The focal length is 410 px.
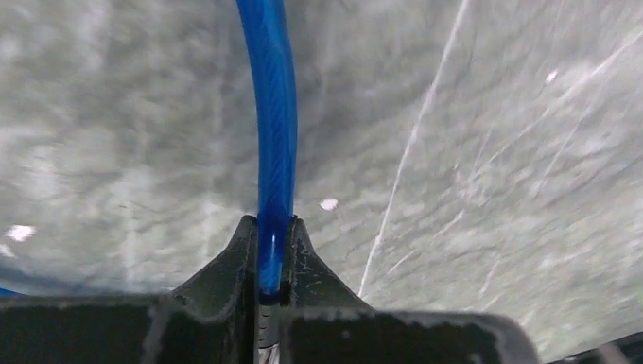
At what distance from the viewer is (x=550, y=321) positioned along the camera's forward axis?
11.09 inches

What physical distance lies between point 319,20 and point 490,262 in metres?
0.16

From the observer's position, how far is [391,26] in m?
0.13

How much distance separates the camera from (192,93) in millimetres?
124

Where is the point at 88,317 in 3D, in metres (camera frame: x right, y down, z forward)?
(-0.019, 0.011, 0.032)

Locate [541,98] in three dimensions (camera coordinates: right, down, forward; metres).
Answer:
(0.086, -0.033, 0.164)

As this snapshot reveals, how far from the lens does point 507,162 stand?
18.1cm

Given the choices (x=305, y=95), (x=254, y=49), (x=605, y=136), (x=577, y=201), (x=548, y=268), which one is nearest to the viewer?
(x=254, y=49)

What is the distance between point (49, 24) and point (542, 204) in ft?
0.70

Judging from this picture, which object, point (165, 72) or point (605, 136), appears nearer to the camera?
point (165, 72)

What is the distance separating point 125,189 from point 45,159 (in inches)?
1.02

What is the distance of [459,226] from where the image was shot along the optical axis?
0.20 metres

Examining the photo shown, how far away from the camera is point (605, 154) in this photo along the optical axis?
0.20m

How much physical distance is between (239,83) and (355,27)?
0.131ft

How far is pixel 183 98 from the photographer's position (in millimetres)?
124

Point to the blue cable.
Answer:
(273, 136)

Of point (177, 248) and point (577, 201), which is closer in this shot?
point (177, 248)

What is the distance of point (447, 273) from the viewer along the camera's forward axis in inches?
8.55
